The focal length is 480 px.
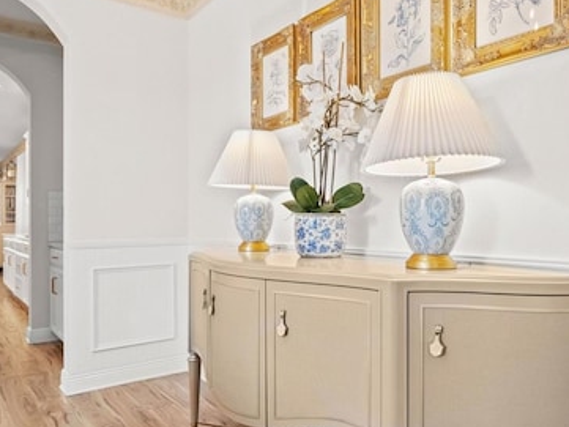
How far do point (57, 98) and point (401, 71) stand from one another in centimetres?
345

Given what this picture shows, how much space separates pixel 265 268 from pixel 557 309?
2.55 ft

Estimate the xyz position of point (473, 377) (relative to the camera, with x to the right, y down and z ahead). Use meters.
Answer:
(0.44, 0.38, 1.07)

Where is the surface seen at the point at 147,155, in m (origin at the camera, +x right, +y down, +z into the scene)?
(-0.88, -0.37, 3.21)

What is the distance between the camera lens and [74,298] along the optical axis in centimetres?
293

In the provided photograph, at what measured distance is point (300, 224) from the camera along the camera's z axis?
174 cm

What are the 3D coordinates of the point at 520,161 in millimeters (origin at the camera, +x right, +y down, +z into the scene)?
(694, -151, 1393)

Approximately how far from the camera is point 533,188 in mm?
1356

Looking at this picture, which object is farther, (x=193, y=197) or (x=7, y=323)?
(x=7, y=323)

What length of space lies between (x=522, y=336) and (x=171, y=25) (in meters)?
3.02

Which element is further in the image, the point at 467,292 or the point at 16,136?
the point at 16,136

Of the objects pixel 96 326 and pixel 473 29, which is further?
pixel 96 326

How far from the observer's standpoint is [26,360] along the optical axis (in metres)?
3.56

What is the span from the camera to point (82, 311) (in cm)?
295

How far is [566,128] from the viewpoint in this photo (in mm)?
1285

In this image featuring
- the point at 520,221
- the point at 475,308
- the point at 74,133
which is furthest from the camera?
the point at 74,133

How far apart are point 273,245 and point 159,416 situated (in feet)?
3.47

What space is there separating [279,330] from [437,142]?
672mm

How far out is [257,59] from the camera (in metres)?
2.57

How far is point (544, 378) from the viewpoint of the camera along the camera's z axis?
1.03 m

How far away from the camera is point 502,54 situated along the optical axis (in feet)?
4.70

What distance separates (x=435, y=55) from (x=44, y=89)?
3636mm

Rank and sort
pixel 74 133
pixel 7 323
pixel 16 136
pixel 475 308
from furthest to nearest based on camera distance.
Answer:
pixel 16 136 > pixel 7 323 > pixel 74 133 > pixel 475 308
